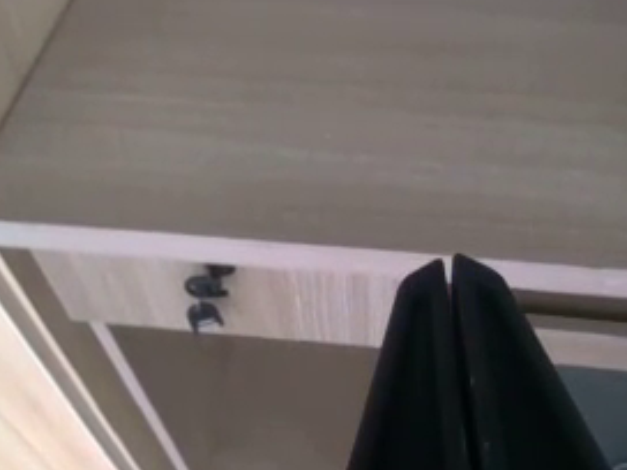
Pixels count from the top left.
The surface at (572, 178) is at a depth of 52.1 cm.
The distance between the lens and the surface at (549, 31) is 63.0 cm.
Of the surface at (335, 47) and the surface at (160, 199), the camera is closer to the surface at (160, 199).
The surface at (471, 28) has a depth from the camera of 63.6 cm.
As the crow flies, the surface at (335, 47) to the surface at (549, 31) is 17.8 cm.
